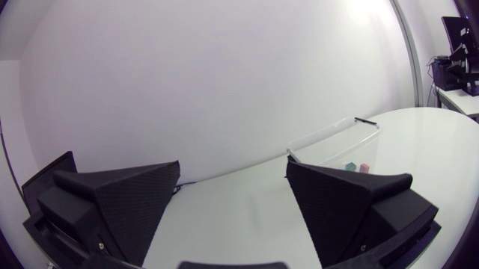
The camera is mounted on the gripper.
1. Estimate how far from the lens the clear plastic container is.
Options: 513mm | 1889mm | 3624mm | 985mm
513mm
